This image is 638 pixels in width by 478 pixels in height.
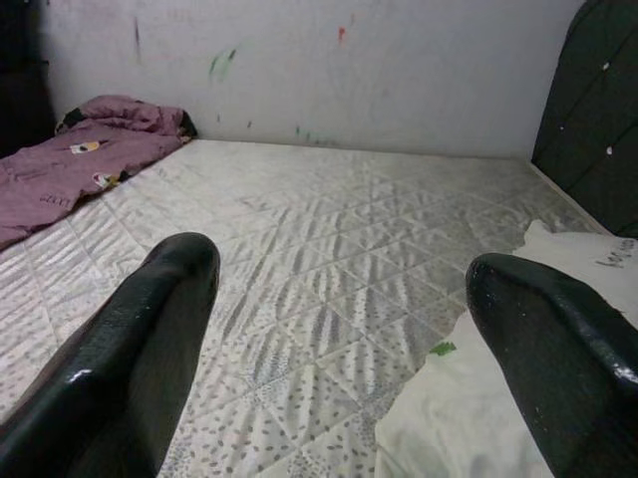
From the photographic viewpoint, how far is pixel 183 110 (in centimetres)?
145.0

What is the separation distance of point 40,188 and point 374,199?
2.815ft

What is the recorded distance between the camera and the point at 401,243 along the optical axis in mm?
885

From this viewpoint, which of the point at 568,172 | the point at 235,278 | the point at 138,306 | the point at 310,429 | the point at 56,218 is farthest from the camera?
the point at 568,172

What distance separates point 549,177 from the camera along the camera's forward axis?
4.128 feet

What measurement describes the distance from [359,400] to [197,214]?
0.632m

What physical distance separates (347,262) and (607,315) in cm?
74.4

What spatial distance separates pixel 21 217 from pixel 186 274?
3.428 feet

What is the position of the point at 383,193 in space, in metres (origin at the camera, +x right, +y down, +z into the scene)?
(0.173, -0.126, 1.133)

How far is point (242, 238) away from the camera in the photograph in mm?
878

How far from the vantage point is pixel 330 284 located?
74.1 centimetres

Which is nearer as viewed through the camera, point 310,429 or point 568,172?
point 310,429

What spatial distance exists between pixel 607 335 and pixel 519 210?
1.115 metres

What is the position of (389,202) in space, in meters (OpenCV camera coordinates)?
(0.180, -0.096, 1.078)

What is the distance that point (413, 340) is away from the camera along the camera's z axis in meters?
0.624

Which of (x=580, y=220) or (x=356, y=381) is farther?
(x=580, y=220)

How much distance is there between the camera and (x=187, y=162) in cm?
129.6

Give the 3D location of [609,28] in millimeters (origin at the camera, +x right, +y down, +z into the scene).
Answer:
(729, -533, 1024)

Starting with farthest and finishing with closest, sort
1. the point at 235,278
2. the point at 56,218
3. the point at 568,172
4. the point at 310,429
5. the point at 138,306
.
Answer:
the point at 568,172, the point at 56,218, the point at 235,278, the point at 310,429, the point at 138,306

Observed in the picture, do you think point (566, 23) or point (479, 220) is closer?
point (479, 220)

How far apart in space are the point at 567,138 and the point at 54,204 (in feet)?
4.543

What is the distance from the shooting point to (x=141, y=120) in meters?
1.454

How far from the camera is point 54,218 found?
3.021 feet
